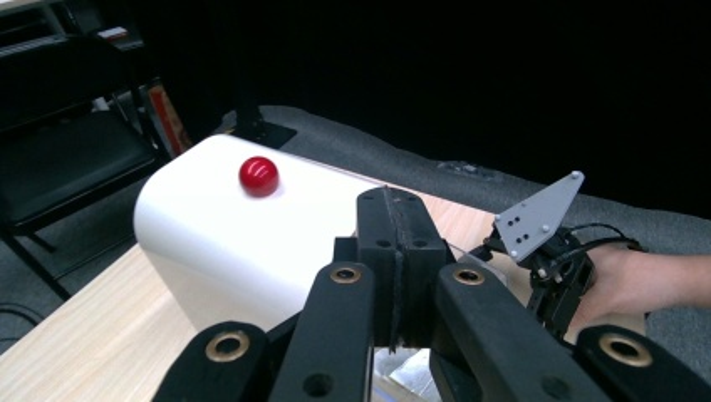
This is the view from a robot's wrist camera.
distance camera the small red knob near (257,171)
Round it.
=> 23 cm
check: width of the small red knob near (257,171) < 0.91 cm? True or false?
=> false
